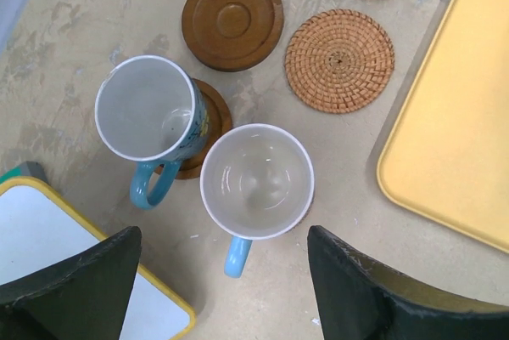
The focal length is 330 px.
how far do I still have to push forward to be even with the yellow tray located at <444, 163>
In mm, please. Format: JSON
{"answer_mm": 141}
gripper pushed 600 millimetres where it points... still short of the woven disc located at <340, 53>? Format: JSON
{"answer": false}
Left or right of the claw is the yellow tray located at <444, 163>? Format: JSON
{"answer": "right"}
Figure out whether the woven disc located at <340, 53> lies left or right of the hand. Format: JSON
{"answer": "right"}
